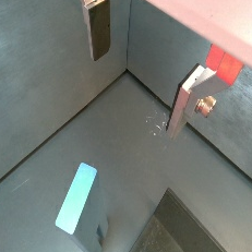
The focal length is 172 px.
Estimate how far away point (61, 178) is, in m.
0.295
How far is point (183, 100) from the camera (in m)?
0.113
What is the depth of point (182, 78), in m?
0.344
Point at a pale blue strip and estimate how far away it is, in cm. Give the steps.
Position in the image: (76, 197)
Edge pixels: (66, 194), (85, 201)
Apparent size = sqrt((85 - 66)^2 + (201 - 194)^2) = 20 px
True size ≈ 1.5 cm
Depth = focal length * true size / apparent size = 172 * 1.5 / 20 = 12.9 cm
